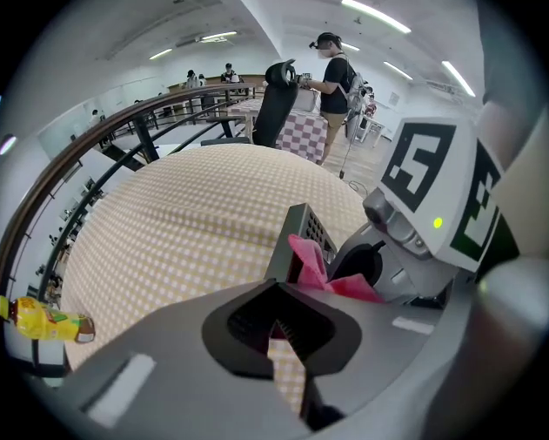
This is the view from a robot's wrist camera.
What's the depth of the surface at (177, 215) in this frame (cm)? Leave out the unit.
31.1
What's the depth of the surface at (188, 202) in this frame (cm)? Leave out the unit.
33.8
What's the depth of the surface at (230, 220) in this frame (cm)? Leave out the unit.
31.8
